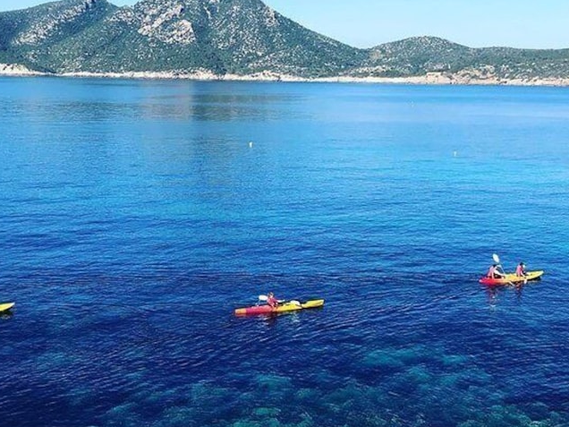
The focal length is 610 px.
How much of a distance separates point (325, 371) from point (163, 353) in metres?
14.6

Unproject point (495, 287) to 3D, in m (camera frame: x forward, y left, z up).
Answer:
(72.73, -25.18, -8.89)

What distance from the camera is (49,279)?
70760 millimetres

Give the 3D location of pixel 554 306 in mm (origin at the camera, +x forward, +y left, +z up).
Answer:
(67537, -29972, -10353)

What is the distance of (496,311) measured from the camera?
2615 inches

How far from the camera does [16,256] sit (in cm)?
7855

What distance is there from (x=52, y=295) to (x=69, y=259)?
11.4m

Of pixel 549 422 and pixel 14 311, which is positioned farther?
pixel 14 311

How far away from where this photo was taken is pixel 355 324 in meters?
61.8

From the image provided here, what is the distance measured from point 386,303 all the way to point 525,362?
16098 millimetres

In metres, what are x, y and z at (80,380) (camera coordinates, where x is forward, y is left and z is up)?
(50.33, 16.55, -13.62)

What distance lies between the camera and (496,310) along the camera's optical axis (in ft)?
219

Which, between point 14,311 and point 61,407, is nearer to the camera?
point 61,407

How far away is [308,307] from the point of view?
6537 centimetres

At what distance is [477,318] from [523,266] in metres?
14.5

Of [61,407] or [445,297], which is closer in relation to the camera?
[61,407]

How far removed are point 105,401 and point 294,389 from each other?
14.8 metres

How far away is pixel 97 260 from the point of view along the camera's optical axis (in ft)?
255

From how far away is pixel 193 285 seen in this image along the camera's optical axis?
70833 mm

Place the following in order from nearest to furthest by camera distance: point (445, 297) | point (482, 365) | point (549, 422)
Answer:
point (549, 422), point (482, 365), point (445, 297)

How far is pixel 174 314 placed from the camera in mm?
62794

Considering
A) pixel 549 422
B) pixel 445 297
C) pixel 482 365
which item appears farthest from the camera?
pixel 445 297

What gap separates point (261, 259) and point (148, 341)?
2515cm
